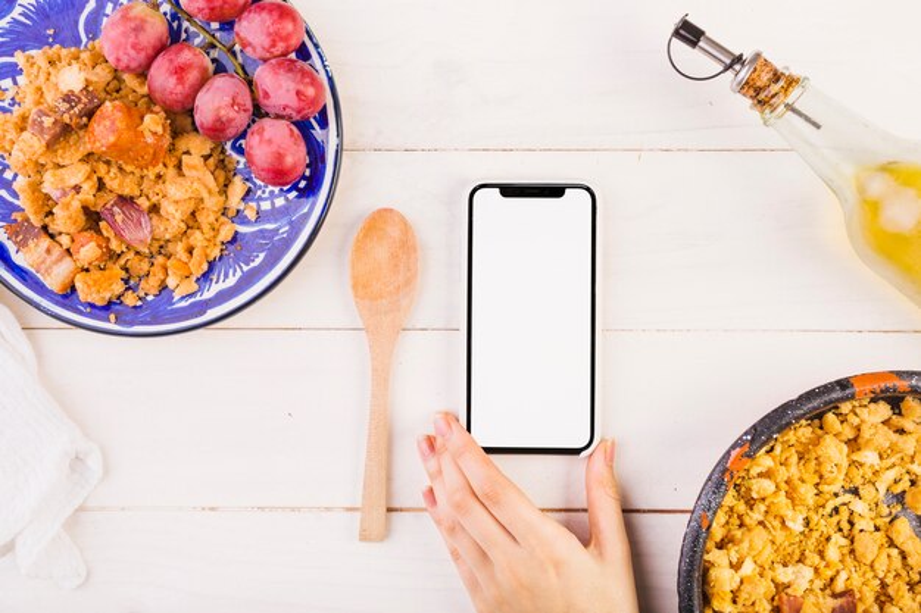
What's the camera's distance to the bacon piece @ (125, 135), in inches? No need to be exact. 23 inches
What's the camera's distance to the red grape @ (289, 88), in inches? No need to be exact. 23 inches
Does the gap between the lens and the cork stopper @ (768, 85) exceed 30 inches? No
What's the depth of the smartphone @ (531, 316) in this frame, in inches? No need to be exact. 26 inches
I'm wondering how far the cork stopper @ (768, 85) is from the smartphone @ (531, 316). I need it in inches. No need to be exact. 7 inches
Is the separation between point (206, 181) and the camera under 60 inches? Yes
Guess how far the wooden spoon @ (381, 327) is from the lens. I need it in inches. No need to be exact. 26 inches
Is distance camera to point (250, 444) smaller than 14 inches? No
